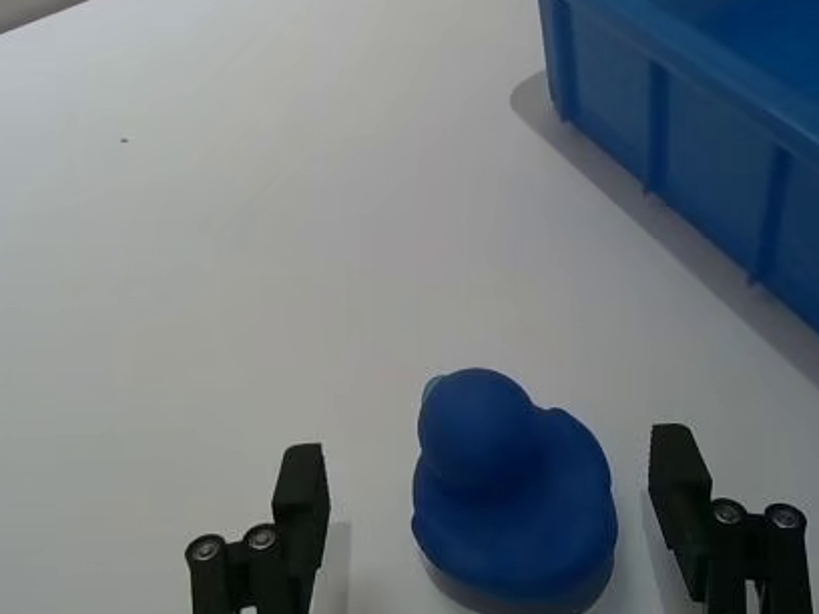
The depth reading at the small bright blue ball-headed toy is 6.2in.
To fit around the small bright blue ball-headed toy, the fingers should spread 1.6in.
